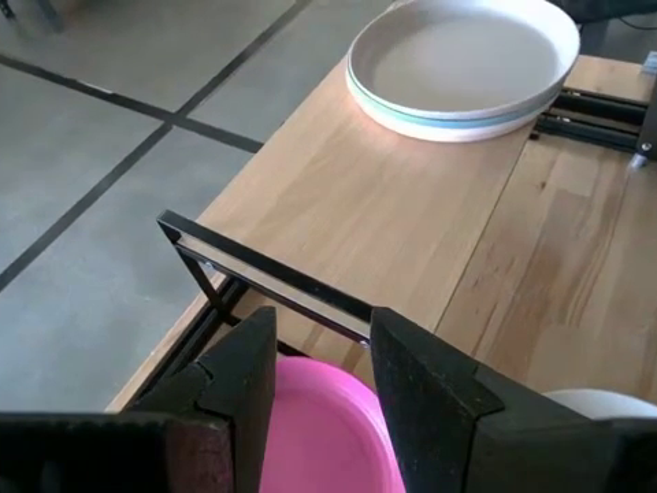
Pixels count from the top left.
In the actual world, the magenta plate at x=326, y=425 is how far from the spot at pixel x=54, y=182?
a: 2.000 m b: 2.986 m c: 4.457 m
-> a
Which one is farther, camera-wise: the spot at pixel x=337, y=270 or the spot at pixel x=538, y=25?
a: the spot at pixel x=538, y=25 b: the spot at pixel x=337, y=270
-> a
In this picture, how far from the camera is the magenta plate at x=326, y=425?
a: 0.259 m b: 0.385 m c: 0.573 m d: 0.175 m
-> b
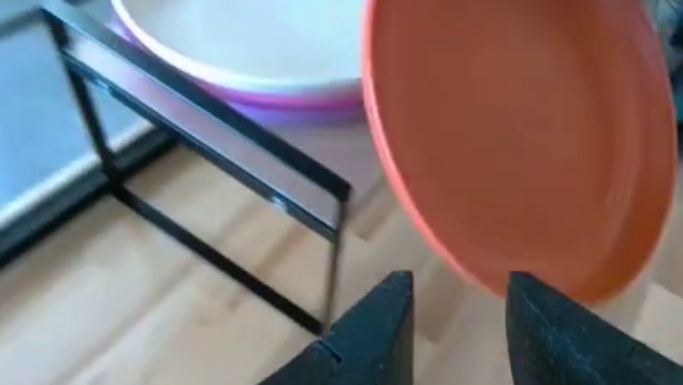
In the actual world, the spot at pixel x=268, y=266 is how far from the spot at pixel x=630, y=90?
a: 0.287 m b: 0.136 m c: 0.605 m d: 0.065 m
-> a
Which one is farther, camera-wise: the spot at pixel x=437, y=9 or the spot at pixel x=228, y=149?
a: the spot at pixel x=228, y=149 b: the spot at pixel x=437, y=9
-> a
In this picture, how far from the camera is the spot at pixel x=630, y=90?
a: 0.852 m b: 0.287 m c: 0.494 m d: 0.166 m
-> b
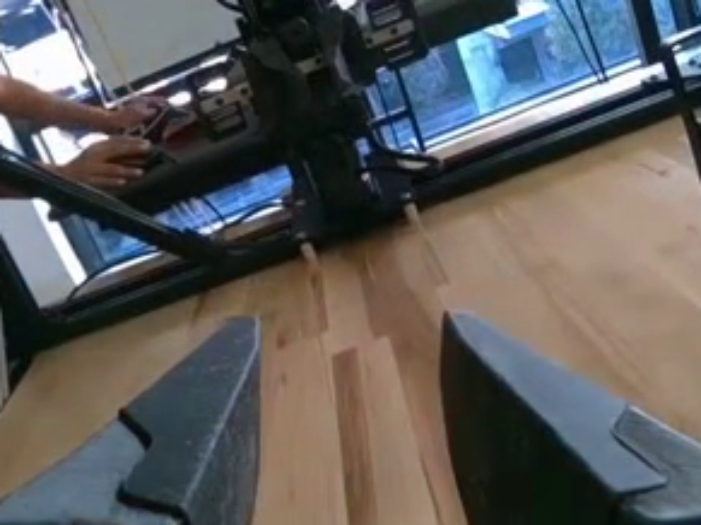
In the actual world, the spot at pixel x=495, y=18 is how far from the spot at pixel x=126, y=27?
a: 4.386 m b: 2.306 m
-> b
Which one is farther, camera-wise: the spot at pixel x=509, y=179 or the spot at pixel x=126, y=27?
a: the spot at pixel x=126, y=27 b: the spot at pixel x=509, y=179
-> a
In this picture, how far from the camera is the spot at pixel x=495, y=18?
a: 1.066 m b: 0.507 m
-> a
